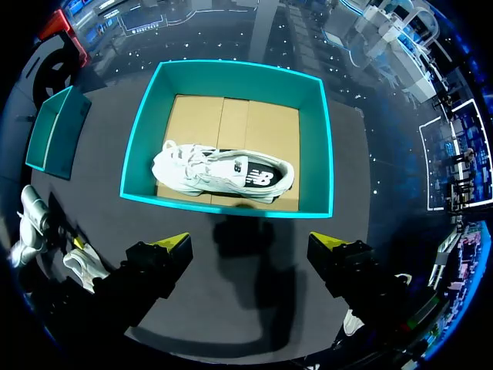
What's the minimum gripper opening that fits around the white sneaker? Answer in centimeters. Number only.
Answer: 7.6
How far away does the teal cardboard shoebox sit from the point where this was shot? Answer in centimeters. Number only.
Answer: 33.7
